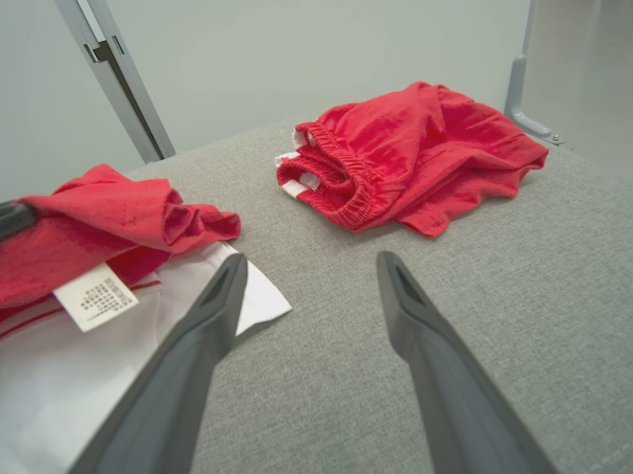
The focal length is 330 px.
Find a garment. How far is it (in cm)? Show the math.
Position in the image: (403, 155)
Edges: (296, 198), (521, 131)
Apparent size = sqrt((521 - 296)^2 + (198 - 131)^2) = 235 px
Actual size ≈ 17.5 cm
Distance = focal length * actual size / apparent size = 330 * 17.5 / 235 = 24.6 cm
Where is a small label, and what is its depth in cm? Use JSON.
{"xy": [96, 297], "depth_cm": 15.3}
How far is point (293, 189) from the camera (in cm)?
27.5
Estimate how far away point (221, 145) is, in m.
0.430
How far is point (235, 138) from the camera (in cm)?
44.1
